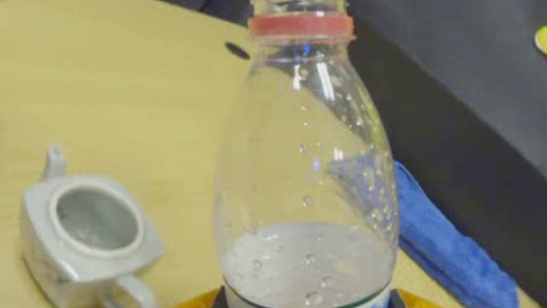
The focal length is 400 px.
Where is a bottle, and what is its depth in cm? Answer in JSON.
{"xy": [304, 187], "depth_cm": 10.1}
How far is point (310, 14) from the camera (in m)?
0.105
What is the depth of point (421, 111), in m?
0.688
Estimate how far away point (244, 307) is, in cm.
10.9
